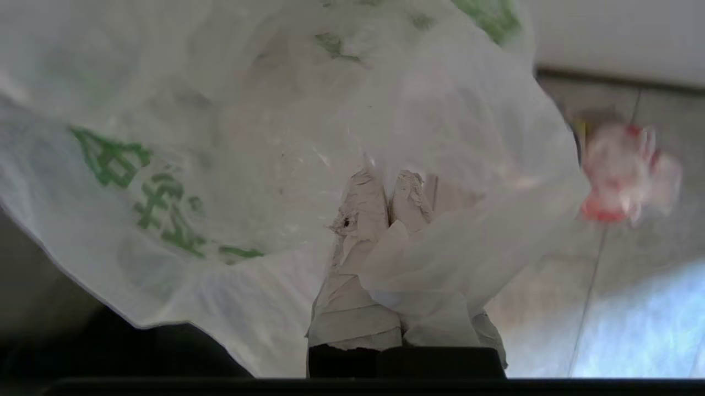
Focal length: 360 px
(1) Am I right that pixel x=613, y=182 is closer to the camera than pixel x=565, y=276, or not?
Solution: yes
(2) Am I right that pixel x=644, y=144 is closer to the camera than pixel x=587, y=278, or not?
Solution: yes
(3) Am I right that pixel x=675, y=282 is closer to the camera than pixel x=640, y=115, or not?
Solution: no
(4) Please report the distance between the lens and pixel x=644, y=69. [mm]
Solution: About 621 millimetres from the camera.
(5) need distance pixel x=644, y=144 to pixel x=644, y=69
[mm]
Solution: Around 133 millimetres, point to point.
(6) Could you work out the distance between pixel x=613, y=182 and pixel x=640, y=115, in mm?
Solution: About 214 millimetres apart.
